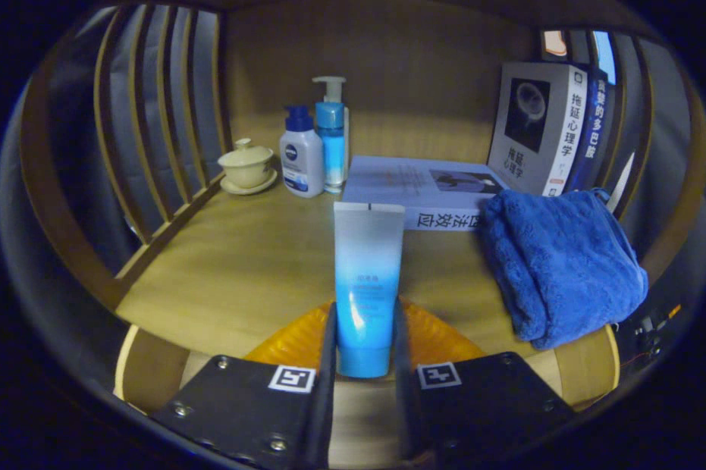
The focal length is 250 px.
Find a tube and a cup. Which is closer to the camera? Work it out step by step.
Tube: at (368, 283), depth ≈ 12.4 cm
Cup: at (246, 164), depth ≈ 29.5 cm
Compare the depths: 12.4 < 29.5
Answer: tube
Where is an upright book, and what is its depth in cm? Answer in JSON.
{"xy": [538, 128], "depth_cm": 23.8}
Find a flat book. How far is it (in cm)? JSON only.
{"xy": [417, 189], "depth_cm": 29.8}
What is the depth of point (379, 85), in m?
0.325
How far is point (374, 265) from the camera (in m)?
0.125
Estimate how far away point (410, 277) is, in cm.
21.5
